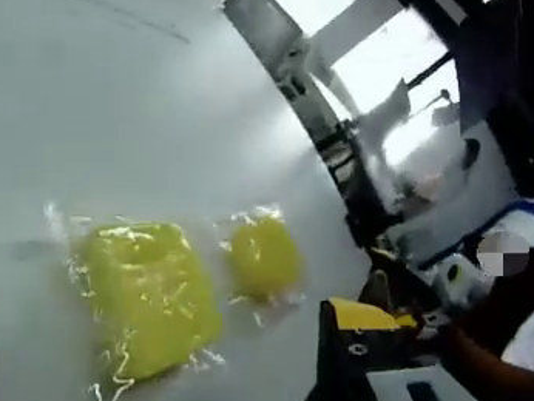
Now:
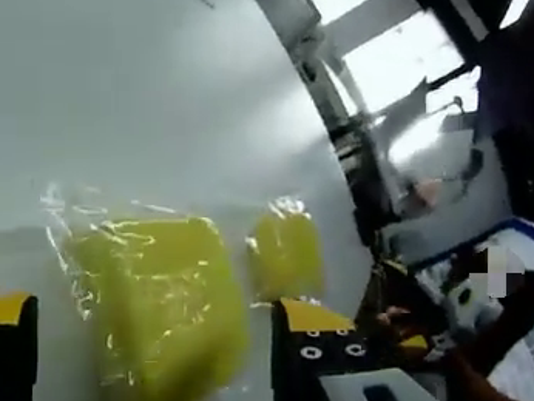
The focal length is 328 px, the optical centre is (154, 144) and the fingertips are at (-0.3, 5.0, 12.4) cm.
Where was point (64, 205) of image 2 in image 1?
[62, 217]
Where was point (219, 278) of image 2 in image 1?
[185, 268]
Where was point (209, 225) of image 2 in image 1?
[176, 229]
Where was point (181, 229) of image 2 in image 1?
[152, 232]
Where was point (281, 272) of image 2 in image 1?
[258, 269]
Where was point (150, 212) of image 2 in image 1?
[132, 223]
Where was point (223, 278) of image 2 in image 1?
[188, 268]
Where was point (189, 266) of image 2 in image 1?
[156, 257]
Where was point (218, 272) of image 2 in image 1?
[184, 263]
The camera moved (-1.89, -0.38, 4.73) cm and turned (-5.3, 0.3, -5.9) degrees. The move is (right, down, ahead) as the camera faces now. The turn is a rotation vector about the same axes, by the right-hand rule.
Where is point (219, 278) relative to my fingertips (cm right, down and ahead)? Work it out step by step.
Same point in image 1: (185, 268)
Lens distortion: too large to triangulate
Depth ≈ 15.2 cm
Right of the camera ≈ 3.3 cm
Down from the camera ≈ 6.7 cm
Offset = (right, down, depth) − fingertips = (3.3, 6.7, 15.2) − (-0.3, 5.0, 12.4) = (3.6, 1.7, 2.8) cm
Between the fingers? no
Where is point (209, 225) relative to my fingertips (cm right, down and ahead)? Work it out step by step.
Same point in image 1: (176, 229)
Lens distortion: small
Without the rotation = (176, 229) rotated by (5.3, -0.3, 5.9) degrees = (167, 199)
Disparity in x = 167 − 209 = -42 px
Pixels from centre = 167 − 154 = 13 px
Depth = (focal length × move right − pixels from centre × move ahead) / disparity = (328 × (-1.89) − 13 × 4.73) / (-42) = (-619.92 − 61.49) / (-42) = -681.41 / (-42) = 16.2 cm
Right of the camera ≈ 2.8 cm
Down from the camera ≈ 4.2 cm
Offset = (right, down, depth) − fingertips = (2.8, 4.2, 16.2) − (-0.3, 5.0, 12.4) = (3.1, -0.8, 3.8) cm
Between the fingers? no
